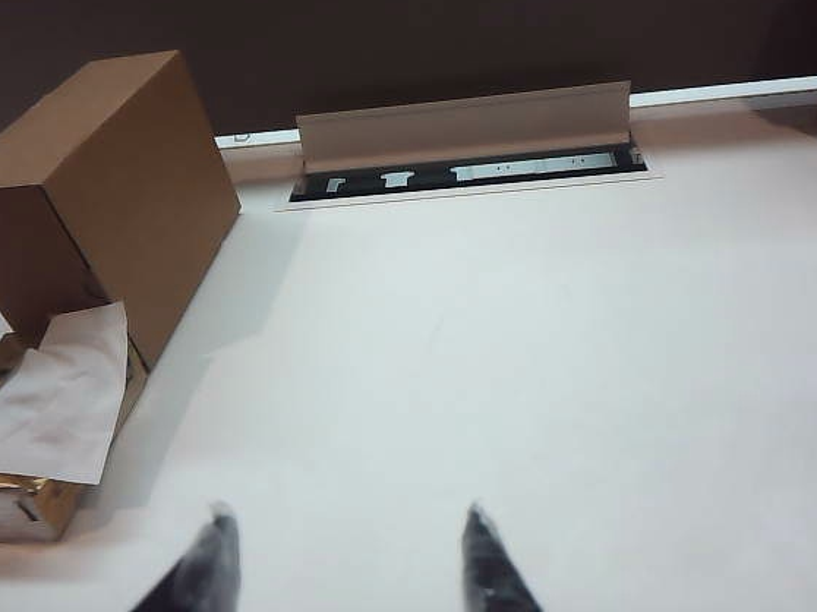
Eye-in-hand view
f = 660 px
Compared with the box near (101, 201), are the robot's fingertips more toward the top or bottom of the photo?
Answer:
Bottom.
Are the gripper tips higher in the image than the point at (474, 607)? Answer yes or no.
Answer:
Yes.
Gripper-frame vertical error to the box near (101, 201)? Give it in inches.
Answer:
Down: 5.2 in.
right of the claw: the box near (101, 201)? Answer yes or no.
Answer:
No.
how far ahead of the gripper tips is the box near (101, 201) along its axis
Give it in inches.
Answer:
Around 14.1 in.
